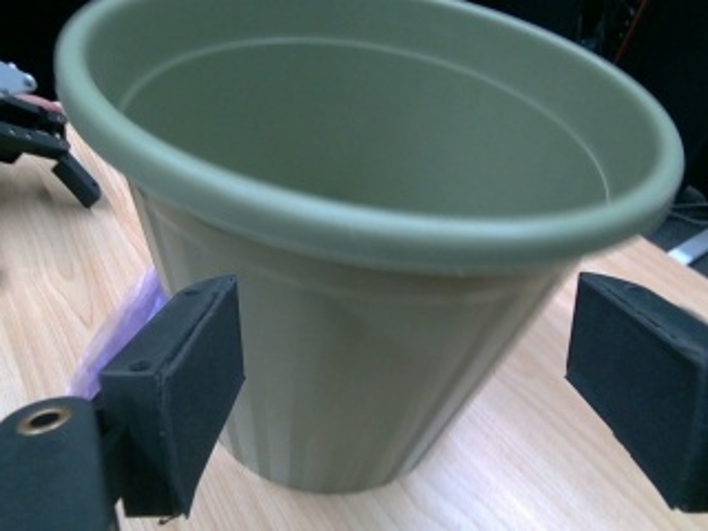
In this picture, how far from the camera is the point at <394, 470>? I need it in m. 0.238 meters
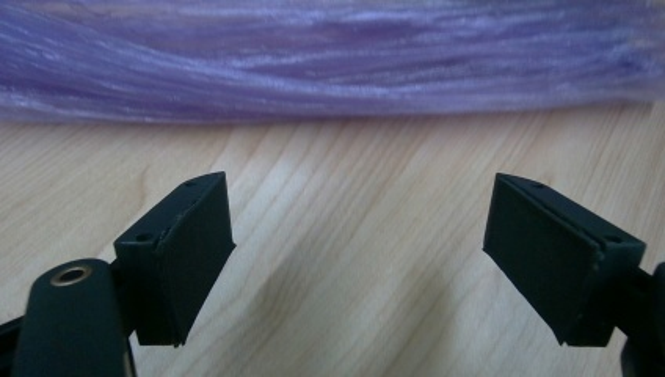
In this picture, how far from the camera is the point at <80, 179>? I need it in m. 0.139 meters
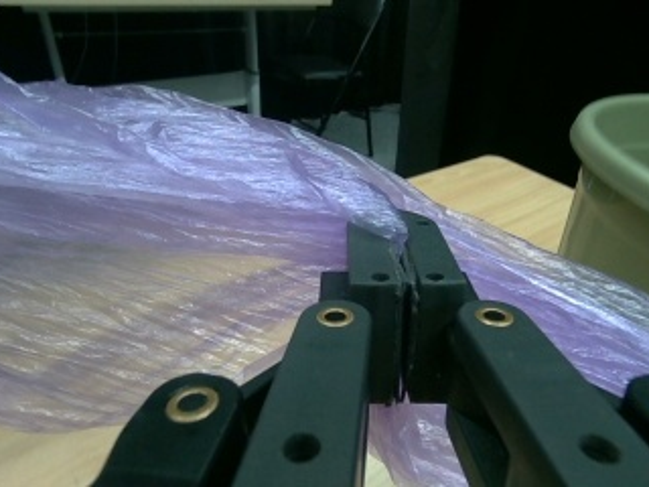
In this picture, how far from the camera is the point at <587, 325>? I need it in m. 0.106 meters
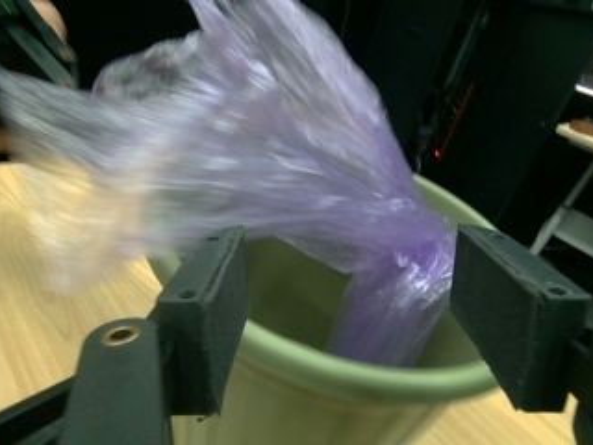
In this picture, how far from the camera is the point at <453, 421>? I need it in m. 0.363 meters
